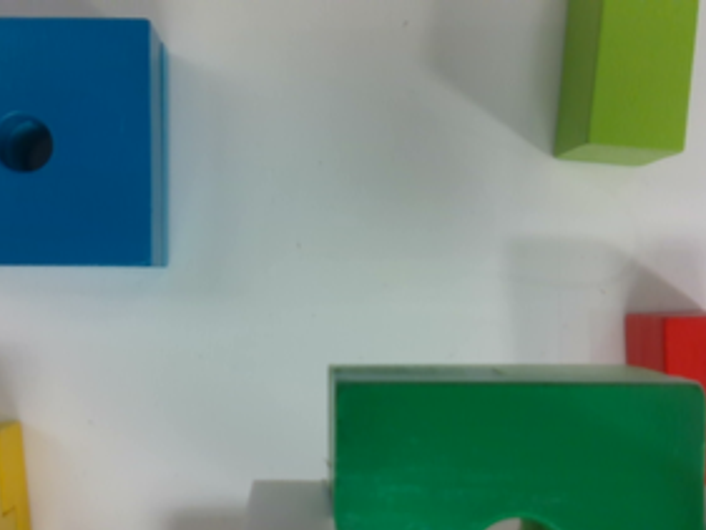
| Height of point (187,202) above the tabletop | 0.0cm. |
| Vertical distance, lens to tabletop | 24.9cm. |
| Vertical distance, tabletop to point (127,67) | 2.9cm. |
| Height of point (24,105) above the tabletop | 2.9cm. |
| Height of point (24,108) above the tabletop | 2.9cm. |
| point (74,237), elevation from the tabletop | 2.9cm. |
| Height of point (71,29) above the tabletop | 2.9cm. |
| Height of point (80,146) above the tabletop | 2.9cm. |
